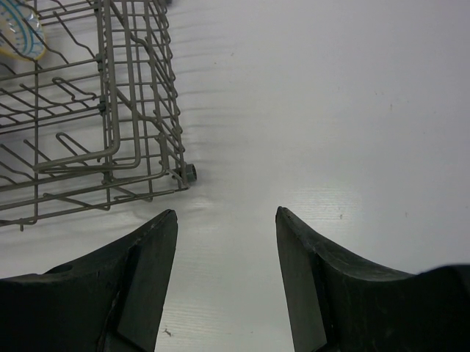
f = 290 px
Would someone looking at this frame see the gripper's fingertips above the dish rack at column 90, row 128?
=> no
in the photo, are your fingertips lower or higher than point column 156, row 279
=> higher
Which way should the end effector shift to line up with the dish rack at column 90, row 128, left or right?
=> left
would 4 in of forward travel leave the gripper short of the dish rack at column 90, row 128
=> yes
